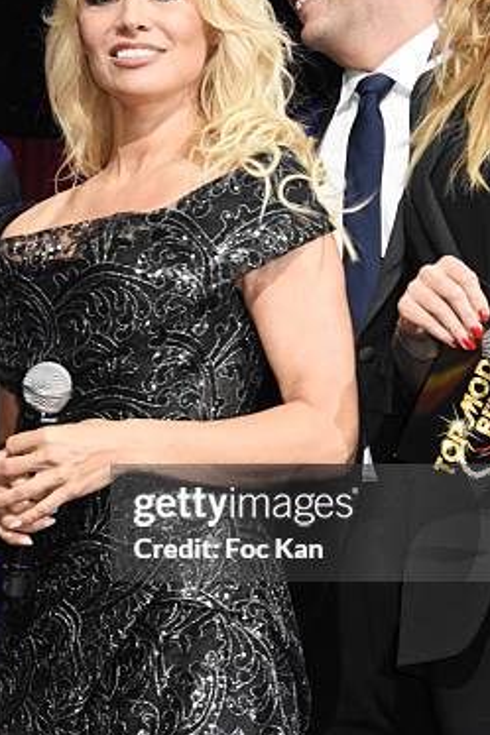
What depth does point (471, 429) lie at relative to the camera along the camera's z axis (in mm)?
4434

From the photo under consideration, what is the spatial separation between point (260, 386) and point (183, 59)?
497 mm

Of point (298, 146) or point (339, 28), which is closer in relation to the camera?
point (298, 146)

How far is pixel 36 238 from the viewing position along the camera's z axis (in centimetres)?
492

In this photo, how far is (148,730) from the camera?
14.4ft

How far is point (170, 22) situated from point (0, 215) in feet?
1.40

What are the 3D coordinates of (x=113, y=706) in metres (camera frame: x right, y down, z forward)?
(-0.15, 0.39, 4.49)

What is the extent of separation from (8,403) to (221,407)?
0.48 m

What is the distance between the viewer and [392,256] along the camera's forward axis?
5032 millimetres

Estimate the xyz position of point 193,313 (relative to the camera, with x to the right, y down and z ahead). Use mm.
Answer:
(-61, -65, 4702)

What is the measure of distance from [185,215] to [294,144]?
281 millimetres

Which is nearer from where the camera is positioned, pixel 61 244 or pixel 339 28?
pixel 61 244

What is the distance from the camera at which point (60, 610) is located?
4650 mm

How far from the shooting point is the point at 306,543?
492cm

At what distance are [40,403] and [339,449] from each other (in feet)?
1.19

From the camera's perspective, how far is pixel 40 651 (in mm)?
4654

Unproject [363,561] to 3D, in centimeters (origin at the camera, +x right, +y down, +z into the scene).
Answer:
(15, 25, 499)

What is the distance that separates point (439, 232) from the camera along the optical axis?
4.76 meters

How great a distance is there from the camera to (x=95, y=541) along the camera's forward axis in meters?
4.66

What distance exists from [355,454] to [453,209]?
0.32 m
